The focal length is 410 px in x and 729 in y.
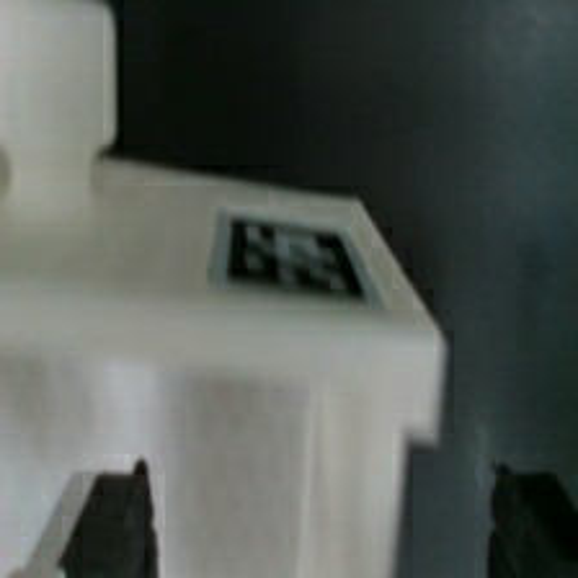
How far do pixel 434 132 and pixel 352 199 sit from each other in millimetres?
21

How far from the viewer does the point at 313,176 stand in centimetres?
9.6

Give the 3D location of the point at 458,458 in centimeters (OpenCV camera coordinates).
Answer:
(4.5, 2.7, 11.3)

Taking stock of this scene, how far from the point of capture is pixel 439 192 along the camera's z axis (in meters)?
0.100

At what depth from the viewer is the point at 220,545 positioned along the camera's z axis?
0.111 meters

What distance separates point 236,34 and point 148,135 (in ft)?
0.077

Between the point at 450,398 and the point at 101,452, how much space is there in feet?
0.298

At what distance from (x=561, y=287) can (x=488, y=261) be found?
2.1cm

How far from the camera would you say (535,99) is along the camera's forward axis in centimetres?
9.8

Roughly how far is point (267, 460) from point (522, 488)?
59mm

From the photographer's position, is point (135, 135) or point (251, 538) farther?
point (251, 538)

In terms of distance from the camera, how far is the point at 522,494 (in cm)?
7.7

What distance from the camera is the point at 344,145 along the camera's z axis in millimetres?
96

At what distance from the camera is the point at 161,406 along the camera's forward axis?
0.103 m

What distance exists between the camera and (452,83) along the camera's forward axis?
0.096 meters

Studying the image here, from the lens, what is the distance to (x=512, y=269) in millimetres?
105

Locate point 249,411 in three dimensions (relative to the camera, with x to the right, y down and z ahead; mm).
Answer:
(-11, 18, 105)

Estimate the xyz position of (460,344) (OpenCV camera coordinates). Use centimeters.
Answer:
(4.4, 0.9, 10.7)

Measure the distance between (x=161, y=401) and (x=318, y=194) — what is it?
1.92 inches
